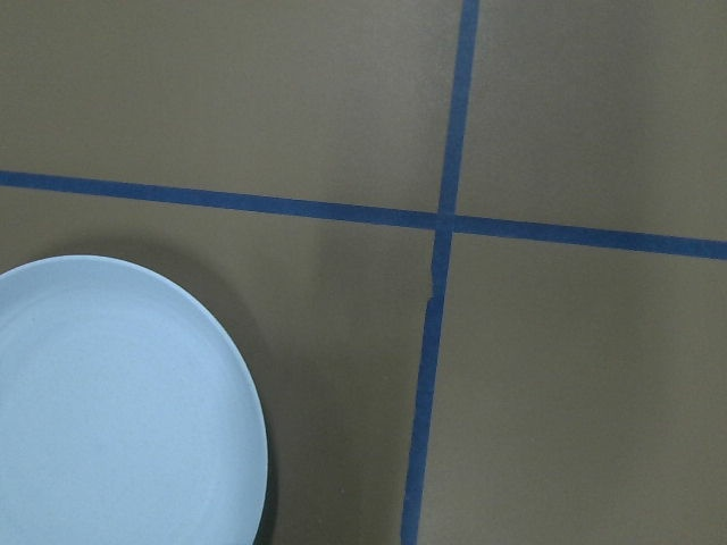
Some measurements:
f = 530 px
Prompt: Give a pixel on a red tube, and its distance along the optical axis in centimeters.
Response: I can't spot any red tube.

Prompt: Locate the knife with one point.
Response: I'd need a view that shows the knife, and this one doesn't.

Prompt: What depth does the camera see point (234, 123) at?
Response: It's about 32.6 centimeters away.

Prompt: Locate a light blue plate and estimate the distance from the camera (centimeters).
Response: (115, 409), 32.0 centimeters

